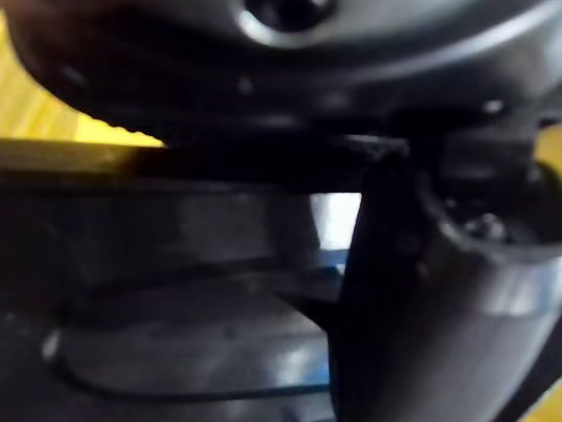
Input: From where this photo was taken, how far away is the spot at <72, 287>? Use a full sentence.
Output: Relative to the camera, the spot at <72, 287> sits at a depth of 8.4 cm.
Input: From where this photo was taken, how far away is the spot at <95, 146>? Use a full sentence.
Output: Relative to the camera, the spot at <95, 146> sits at a depth of 8.1 cm.
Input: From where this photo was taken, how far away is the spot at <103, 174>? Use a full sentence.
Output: Relative to the camera, the spot at <103, 174> sits at a depth of 6.8 cm.
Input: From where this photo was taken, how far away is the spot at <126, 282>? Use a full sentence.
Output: Relative to the camera, the spot at <126, 282> sits at a depth of 8.2 cm.
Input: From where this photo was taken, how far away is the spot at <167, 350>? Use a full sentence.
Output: Relative to the camera, the spot at <167, 350> sits at a depth of 8.8 cm.
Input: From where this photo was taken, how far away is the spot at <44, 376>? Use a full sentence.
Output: Relative to the camera, the spot at <44, 376> sits at a depth of 8.9 cm.
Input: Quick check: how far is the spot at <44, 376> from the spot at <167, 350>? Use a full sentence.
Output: A straight line from the spot at <44, 376> to the spot at <167, 350> would be 3.6 cm long.
